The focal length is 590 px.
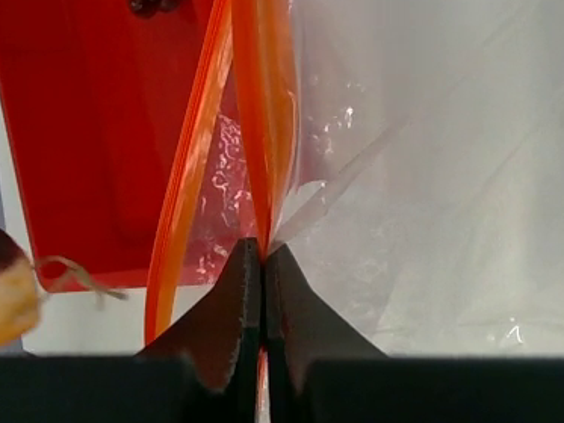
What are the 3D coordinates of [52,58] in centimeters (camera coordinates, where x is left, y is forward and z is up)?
(21.4, 53.7, 14.3)

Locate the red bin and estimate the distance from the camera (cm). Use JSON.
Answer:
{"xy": [68, 111], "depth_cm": 54.2}

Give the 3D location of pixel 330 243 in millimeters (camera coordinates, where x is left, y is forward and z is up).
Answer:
(-28, 354, -19)

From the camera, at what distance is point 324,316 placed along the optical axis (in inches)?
3.84

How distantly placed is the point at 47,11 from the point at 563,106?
1.508 feet

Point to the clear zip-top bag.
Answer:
[507,80]

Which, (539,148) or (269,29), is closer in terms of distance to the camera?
(269,29)

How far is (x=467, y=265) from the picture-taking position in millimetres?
324

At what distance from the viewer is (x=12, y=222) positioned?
0.739 m

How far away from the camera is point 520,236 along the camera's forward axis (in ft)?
1.004

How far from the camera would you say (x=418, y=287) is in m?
0.340

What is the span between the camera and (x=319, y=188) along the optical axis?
352 millimetres

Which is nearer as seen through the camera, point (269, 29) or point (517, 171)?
point (269, 29)

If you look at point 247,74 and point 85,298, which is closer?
point 247,74

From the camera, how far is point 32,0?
20.92 inches

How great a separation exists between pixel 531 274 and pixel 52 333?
58.3 centimetres

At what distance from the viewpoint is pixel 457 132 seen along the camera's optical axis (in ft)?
1.042

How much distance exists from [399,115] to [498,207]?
0.243ft

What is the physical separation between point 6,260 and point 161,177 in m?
0.276
